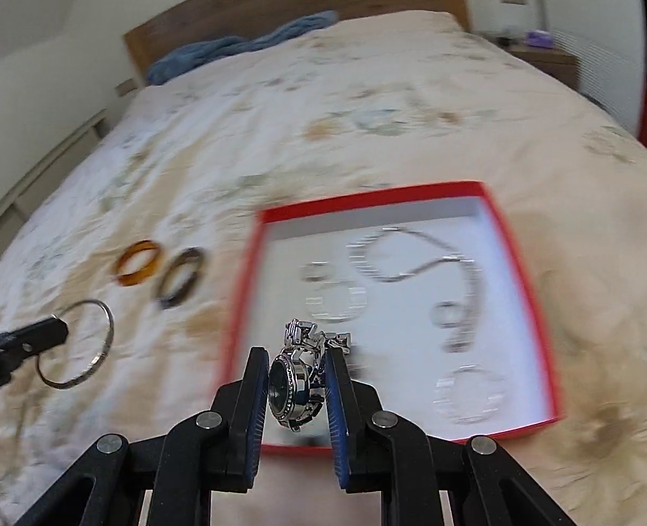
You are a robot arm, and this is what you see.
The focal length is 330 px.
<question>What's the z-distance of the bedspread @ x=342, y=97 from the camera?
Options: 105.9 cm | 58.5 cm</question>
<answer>58.5 cm</answer>
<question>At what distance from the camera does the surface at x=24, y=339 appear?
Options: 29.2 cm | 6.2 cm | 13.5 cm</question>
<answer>13.5 cm</answer>
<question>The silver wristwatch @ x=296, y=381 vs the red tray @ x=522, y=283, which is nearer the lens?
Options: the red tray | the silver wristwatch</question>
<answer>the silver wristwatch</answer>
